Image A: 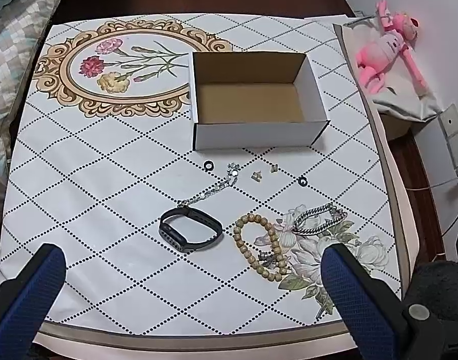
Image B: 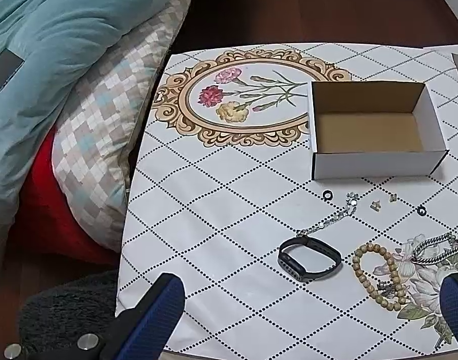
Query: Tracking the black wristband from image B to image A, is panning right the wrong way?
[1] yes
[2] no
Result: [1] yes
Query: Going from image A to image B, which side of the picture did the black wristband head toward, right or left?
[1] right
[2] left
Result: [1] right
